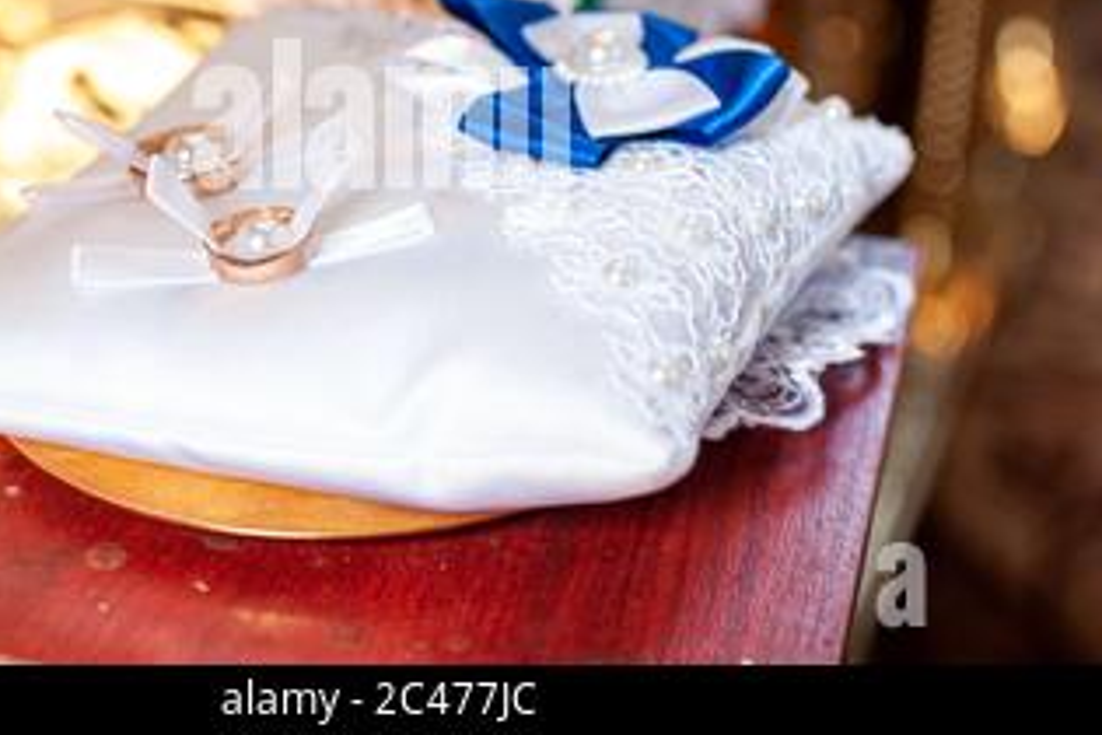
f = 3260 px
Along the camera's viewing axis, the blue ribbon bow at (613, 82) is 0.708 m out.
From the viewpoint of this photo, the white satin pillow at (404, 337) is 0.628 m away.
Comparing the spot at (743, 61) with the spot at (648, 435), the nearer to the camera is the spot at (648, 435).
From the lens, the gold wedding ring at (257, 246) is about 0.651 m away.
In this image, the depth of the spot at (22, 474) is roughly 0.669 m.
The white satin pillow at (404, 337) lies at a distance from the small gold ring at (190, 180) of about 0.080 m.
